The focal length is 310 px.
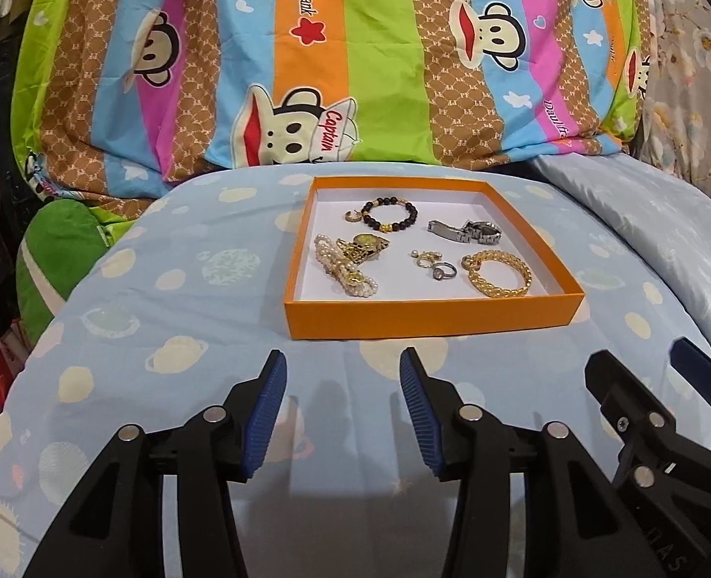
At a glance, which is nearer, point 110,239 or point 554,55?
point 110,239

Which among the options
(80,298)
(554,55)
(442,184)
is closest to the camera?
(80,298)

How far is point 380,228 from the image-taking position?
286 mm

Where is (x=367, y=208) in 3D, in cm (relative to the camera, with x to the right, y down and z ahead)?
(1.3, -8.4, 31.4)

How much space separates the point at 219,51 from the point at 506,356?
643 millimetres

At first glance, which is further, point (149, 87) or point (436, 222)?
point (149, 87)

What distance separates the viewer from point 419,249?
0.869 feet

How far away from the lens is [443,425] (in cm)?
7.6

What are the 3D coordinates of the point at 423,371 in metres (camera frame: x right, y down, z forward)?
(0.024, 0.029, 0.101)

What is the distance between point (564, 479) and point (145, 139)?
0.680 m

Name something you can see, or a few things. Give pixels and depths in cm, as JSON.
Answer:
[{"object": "spotted sheet", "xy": [168, 311], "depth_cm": 19.9}, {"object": "orange tray", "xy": [433, 323], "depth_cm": 17.9}]

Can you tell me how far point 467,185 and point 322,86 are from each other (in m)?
0.312

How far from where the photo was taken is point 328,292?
219 millimetres

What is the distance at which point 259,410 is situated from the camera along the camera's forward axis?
81 mm

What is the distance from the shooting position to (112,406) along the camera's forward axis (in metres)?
0.133

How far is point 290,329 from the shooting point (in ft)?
0.591

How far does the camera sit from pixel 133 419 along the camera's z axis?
0.130m

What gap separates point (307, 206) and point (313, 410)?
7.25 inches
